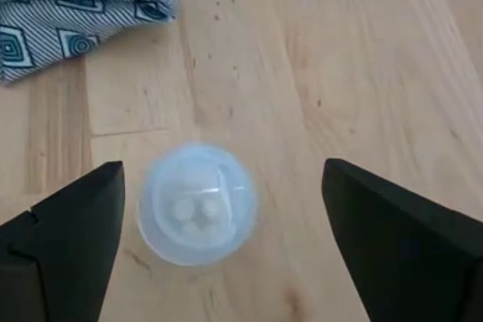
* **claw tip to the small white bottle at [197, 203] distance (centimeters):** 1.0
